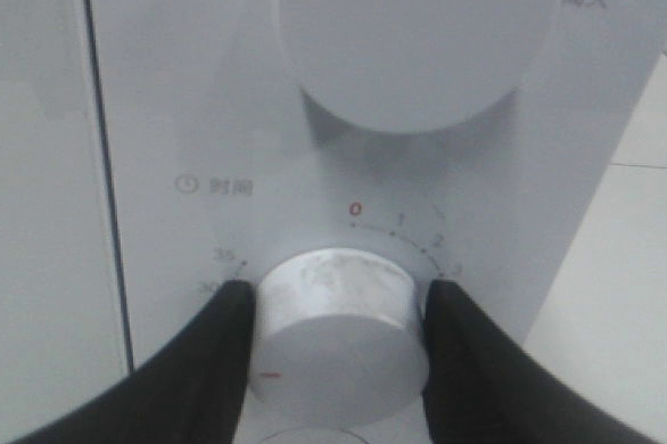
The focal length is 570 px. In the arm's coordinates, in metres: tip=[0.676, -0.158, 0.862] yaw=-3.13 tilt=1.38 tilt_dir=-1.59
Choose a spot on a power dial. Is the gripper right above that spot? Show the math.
Power dial: at (417, 17)
Spot straight below the gripper: (338, 321)
Gap right in the picture: about -0.001 m
Gap up in the picture: about -0.015 m, after correcting for the viewing angle (in raw pixels, the point is above the landing spot)
Picture right, in the arm's axes = (cos(yaw), sin(yaw)) = (cos(-3.13), sin(-3.13)) = (-1.000, -0.012)
Picture up, in the arm's axes = (-sin(yaw), cos(yaw)) = (0.012, -1.000)
Move = gap right * picture right + gap up * picture up = -0.001 * (-1.000, -0.012) + (-0.015) * (0.012, -1.000) = (0.001, 0.015) m
Target = tip + move = (0.676, -0.158) + (0.001, 0.015) = (0.677, -0.143) m
Distance to move = sqrt(0.001^2 + 0.015^2) = 0.015 m
Lined up (within 0.02 m)? 0.015 < 0.02, so yes
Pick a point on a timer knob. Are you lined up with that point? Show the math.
Timer knob: at (335, 342)
Spot straight below the gripper: (338, 321)
Gap right in the picture: about -0.002 m
Gap up in the picture: about -0.013 m
Picture right, in the arm's axes = (cos(yaw), sin(yaw)) = (cos(-3.13), sin(-3.13)) = (-1.000, -0.012)
Picture up, in the arm's axes = (-sin(yaw), cos(yaw)) = (0.012, -1.000)
Move = gap right * picture right + gap up * picture up = -0.002 * (-1.000, -0.012) + (-0.013) * (0.012, -1.000) = (0.002, 0.013) m
Target = tip + move = (0.676, -0.158) + (0.002, 0.013) = (0.678, -0.145) m
Distance to move = sqrt(0.002^2 + 0.013^2) = 0.013 m
Lined up (within 0.02 m)? 0.013 < 0.02, so yes
